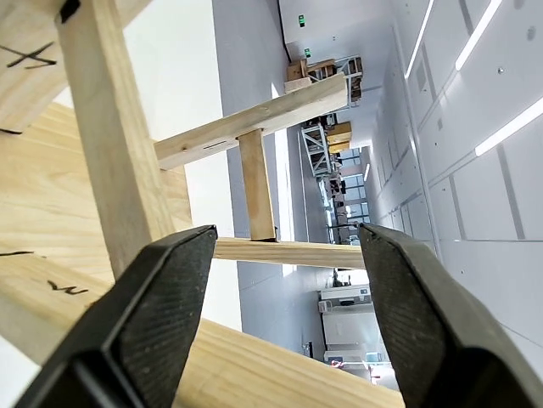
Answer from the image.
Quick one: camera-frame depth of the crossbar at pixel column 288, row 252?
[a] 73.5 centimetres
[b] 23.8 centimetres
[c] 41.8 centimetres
[b]
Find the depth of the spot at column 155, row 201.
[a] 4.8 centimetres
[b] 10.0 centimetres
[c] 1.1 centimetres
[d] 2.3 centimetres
[b]
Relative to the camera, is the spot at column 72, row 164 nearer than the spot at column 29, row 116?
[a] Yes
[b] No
[b]
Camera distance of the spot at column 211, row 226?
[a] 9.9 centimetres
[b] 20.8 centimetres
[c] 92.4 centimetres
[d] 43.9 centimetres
[a]
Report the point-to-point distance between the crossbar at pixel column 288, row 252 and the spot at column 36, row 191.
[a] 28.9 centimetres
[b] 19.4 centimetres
[b]
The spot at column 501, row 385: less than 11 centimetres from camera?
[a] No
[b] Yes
[b]
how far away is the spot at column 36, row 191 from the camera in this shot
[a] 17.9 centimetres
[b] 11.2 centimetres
[a]
